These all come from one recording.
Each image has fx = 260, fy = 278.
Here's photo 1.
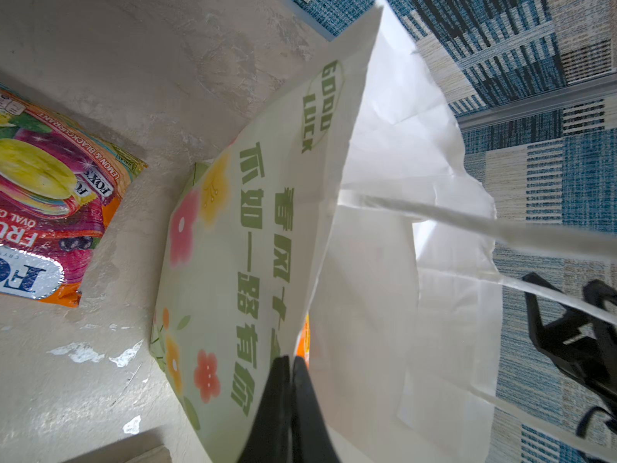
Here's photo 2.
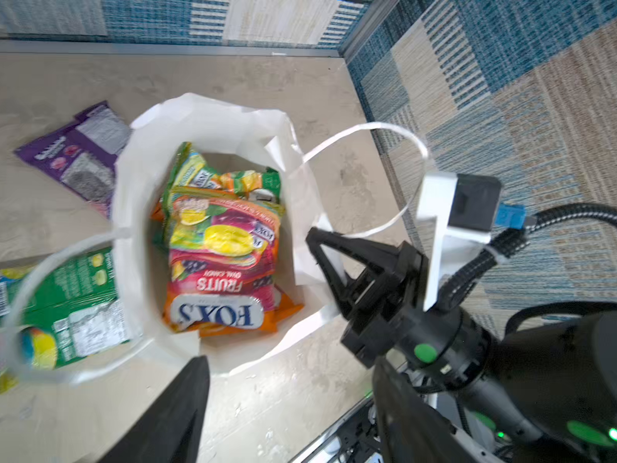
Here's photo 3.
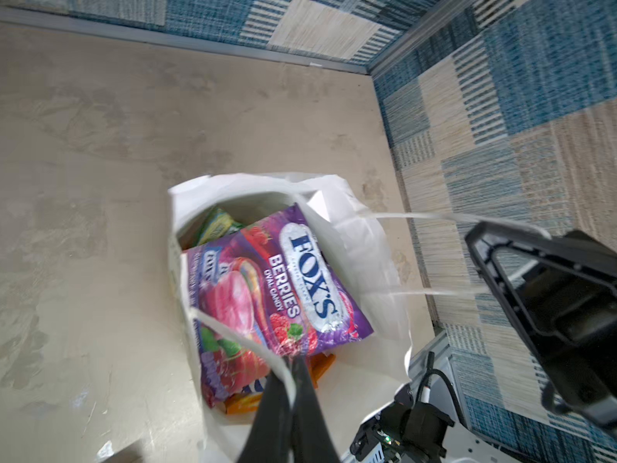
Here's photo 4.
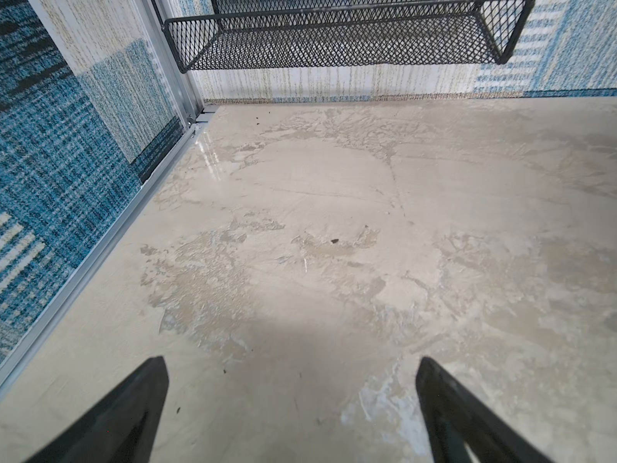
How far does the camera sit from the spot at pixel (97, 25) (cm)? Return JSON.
{"answer_cm": 27.7}

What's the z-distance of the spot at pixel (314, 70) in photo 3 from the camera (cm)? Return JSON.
{"answer_cm": 60.8}

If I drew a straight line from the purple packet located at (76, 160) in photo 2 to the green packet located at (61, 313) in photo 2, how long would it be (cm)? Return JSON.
{"answer_cm": 19.5}

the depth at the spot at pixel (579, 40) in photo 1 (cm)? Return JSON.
{"answer_cm": 50.0}

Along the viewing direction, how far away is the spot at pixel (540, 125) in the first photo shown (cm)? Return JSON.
{"answer_cm": 66.7}

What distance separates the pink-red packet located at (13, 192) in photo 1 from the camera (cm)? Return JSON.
{"answer_cm": 17.2}

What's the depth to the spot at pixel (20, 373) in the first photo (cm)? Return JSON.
{"answer_cm": 20.4}

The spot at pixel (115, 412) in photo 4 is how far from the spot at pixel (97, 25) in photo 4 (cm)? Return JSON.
{"answer_cm": 39.5}

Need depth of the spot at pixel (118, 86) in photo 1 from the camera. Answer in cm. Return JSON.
{"answer_cm": 24.5}

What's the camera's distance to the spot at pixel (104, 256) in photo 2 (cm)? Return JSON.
{"answer_cm": 33.9}

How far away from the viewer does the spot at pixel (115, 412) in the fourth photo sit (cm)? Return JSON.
{"answer_cm": 6.8}

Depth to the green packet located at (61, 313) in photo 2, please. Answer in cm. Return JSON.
{"answer_cm": 30.3}

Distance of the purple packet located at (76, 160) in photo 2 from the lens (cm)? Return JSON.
{"answer_cm": 34.0}

